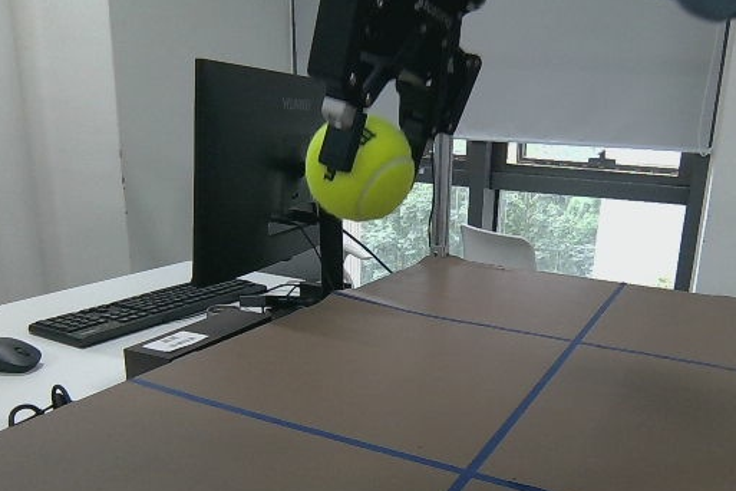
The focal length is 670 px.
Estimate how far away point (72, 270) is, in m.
2.247
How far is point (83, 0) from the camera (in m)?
1.966
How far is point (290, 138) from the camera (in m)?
1.130
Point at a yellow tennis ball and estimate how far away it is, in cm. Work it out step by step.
Location: (368, 193)
Edges: (308, 181), (411, 158)
Span in pixels = √((411 - 308)² + (181 - 158)²) = 106 px
Physical span ≈ 7.2 cm
Depth = focal length × physical span / span in pixels = 670 × 7.2 / 106 = 45.5 cm
